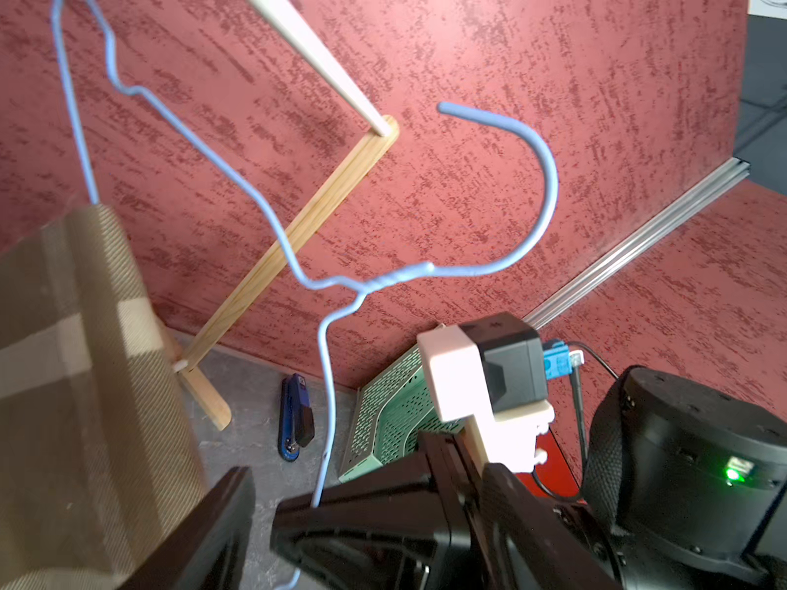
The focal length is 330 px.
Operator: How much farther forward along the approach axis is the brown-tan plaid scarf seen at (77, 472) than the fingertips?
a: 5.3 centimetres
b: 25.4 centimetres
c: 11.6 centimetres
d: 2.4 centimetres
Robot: a
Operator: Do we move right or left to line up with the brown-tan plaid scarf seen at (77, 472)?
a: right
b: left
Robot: b
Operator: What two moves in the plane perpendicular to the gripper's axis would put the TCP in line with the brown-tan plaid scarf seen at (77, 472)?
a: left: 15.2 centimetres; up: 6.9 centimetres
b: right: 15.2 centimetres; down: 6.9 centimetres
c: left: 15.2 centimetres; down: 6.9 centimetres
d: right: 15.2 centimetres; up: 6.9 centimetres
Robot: c
